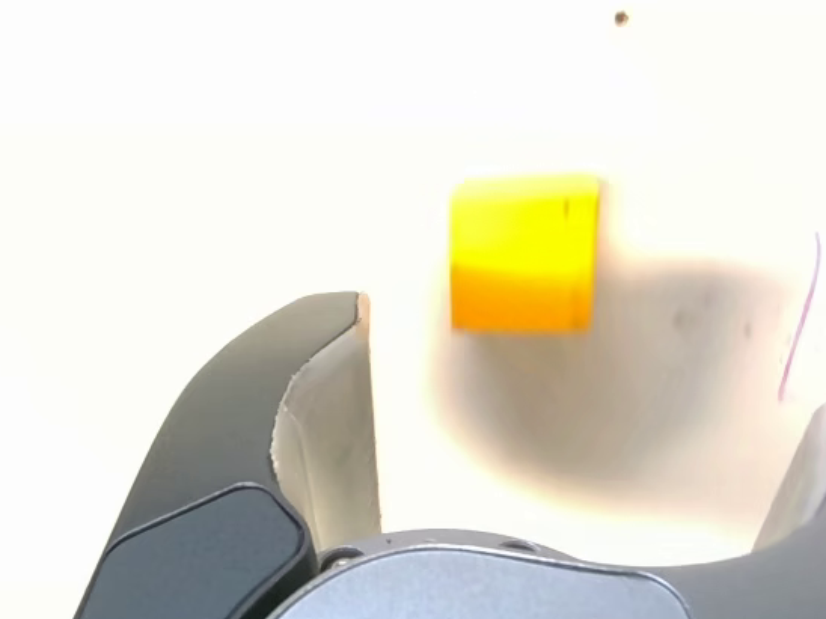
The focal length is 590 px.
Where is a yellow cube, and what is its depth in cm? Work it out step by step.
Position in the image: (523, 231)
Endpoints: (451, 253), (594, 253)
Apparent size = 594 - 451 = 143 px
Real size: about 3.9 cm
Depth = focal length * real size / apparent size = 590 * 3.9 / 143 = 16.1 cm
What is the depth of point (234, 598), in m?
0.062
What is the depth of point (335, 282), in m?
0.222
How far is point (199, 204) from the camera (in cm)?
22.1
